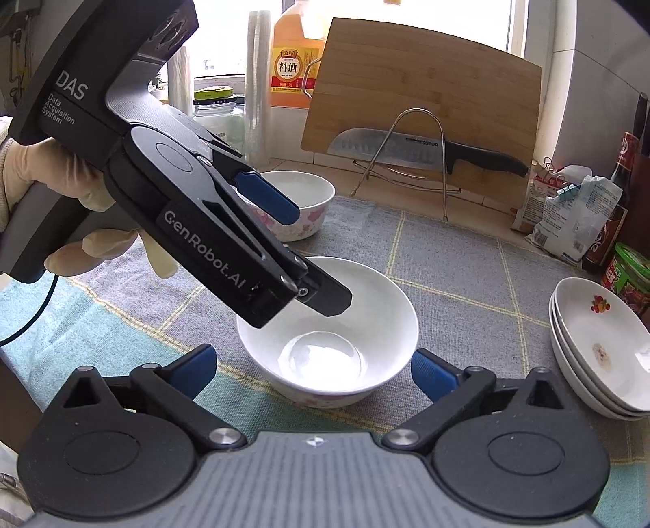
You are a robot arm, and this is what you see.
Question: Is it the spot at pixel [547, 206] or the spot at pixel [508, 377] that's farther from the camera?
1) the spot at pixel [508, 377]
2) the spot at pixel [547, 206]
Answer: 2) the spot at pixel [547, 206]

Question: What's the extra depth of the spot at pixel [278, 156] beyond the spot at pixel [146, 294]?
1) 57.3 centimeters
2) 103.6 centimeters
3) 31.7 centimeters
4) 187.2 centimeters
Answer: 3) 31.7 centimeters

Question: camera to the spot at pixel [405, 236] distance pls
1) 36.2 centimeters
2) 70.7 centimeters
Answer: 1) 36.2 centimeters

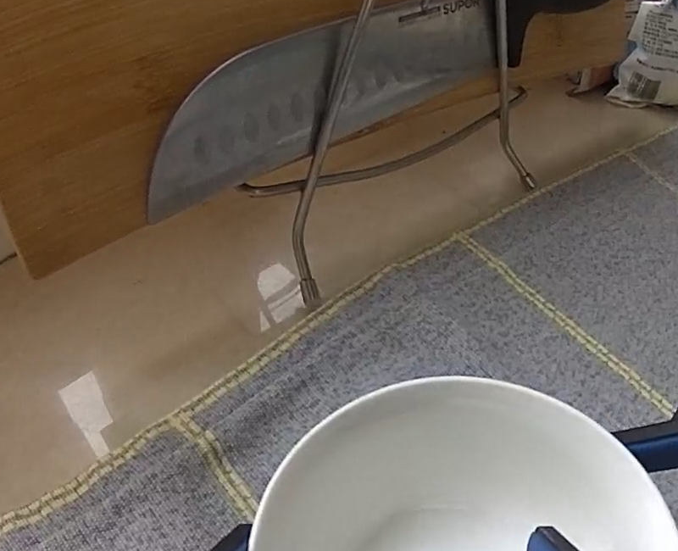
Question: Is it the spot at pixel [16, 3] or the spot at pixel [231, 473] that's farther from the camera?
1) the spot at pixel [231, 473]
2) the spot at pixel [16, 3]
Answer: 1) the spot at pixel [231, 473]

Question: What's the extra depth of the spot at pixel [396, 337] beyond the spot at pixel [366, 511]?
1) 8.6 centimeters
2) 5.2 centimeters
Answer: 1) 8.6 centimeters

Question: camera to the spot at pixel [319, 114] distance pls
1) 12.4 centimeters
2) 3.4 centimeters
3) 23.7 centimeters
4) 6.5 centimeters
Answer: 3) 23.7 centimeters

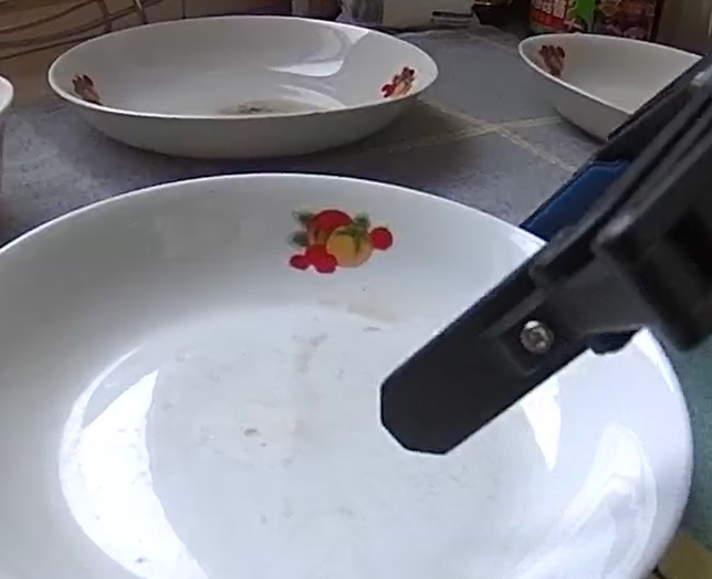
Question: Is it the spot at pixel [6, 469] or the spot at pixel [491, 328] that's farther from the camera?
1) the spot at pixel [6, 469]
2) the spot at pixel [491, 328]
Answer: 1) the spot at pixel [6, 469]

Question: What's the extra depth of the spot at pixel [303, 71] beyond the spot at pixel [679, 187]?
1) 116.7 centimeters
2) 17.3 centimeters
3) 32.7 centimeters
4) 61.8 centimeters
Answer: 3) 32.7 centimeters

Question: camera to the spot at pixel [275, 59] distance pls
1) 10.4 centimeters
2) 45.1 centimeters
3) 94.0 centimeters
4) 21.7 centimeters
Answer: 2) 45.1 centimeters

